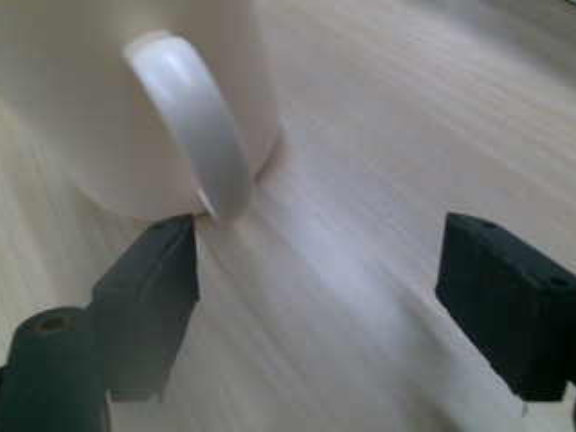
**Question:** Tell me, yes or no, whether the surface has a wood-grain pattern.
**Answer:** Yes, it does

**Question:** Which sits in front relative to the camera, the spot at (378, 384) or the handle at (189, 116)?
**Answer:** handle at (189, 116)

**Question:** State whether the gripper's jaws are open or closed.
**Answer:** Open

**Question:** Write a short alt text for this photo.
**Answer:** A pale mug stands on a light wood-grain surface beyond the dark jaws of a gripper.

